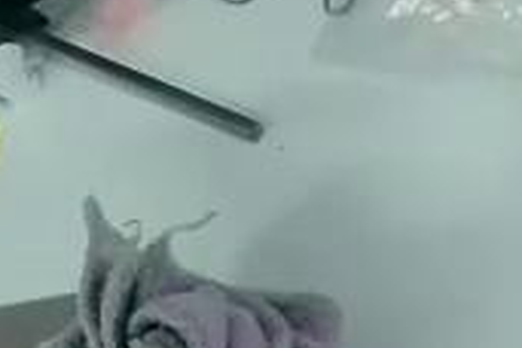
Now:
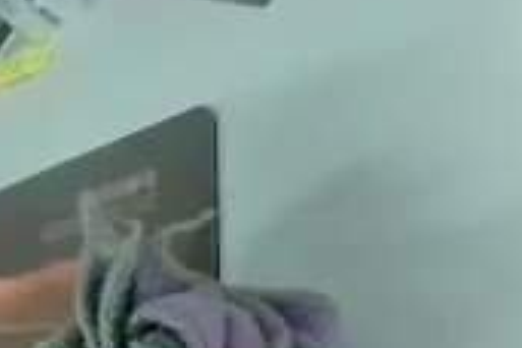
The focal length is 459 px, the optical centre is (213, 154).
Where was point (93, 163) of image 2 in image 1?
[41, 317]
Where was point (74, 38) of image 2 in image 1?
[24, 128]
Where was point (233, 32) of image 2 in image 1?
[214, 173]
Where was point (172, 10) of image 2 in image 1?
[140, 122]
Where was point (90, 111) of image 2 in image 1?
[39, 240]
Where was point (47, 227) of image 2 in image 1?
out of view
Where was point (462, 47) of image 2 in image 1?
[497, 255]
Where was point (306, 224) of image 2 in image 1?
out of view
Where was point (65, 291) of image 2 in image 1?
out of view
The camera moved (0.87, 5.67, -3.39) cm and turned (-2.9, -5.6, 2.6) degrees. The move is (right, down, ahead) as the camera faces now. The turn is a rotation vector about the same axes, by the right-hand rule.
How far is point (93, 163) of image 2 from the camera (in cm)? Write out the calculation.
Same point in image 1: (41, 317)
Lens distortion: too large to triangulate
Estimated depth ≈ 22.3 cm
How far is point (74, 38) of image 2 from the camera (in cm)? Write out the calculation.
Same point in image 1: (24, 128)
Lens distortion: too large to triangulate
Estimated depth ≈ 30.8 cm
